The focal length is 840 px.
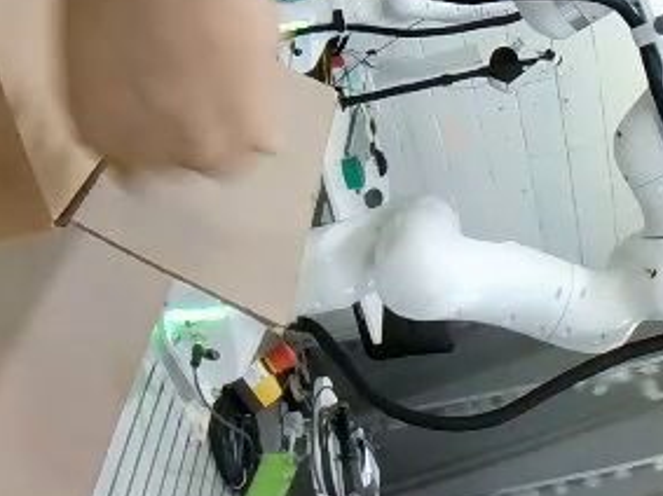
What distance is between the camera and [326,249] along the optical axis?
41.27 inches

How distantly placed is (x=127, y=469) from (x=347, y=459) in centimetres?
59.8

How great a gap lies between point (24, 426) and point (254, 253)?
0.188 meters

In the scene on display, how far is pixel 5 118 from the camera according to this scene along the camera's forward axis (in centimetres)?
36.7

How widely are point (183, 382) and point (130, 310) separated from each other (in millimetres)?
404

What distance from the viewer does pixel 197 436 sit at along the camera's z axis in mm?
1097

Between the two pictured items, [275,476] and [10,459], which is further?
[10,459]

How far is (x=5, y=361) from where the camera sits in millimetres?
491

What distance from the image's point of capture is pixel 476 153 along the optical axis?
3.586m

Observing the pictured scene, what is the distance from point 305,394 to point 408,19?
40.53 inches

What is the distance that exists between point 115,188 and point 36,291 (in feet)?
0.490

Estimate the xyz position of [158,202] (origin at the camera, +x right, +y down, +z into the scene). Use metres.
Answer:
(-0.093, -0.024, 0.444)

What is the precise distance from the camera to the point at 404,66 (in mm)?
2872

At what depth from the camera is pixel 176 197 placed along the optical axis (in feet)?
1.504

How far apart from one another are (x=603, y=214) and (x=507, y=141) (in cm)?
60.1

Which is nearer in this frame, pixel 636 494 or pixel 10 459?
pixel 10 459

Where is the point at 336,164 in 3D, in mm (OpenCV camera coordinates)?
(9, -216, 2204)

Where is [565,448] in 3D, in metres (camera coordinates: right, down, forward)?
(1.078, 0.952, 3.791)

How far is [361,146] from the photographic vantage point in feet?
8.630

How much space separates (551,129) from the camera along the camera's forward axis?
3520 mm

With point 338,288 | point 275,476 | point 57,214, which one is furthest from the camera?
point 338,288

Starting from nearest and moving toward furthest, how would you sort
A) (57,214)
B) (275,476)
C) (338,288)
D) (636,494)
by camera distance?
(275,476), (57,214), (338,288), (636,494)

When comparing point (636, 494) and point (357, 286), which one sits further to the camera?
point (636, 494)
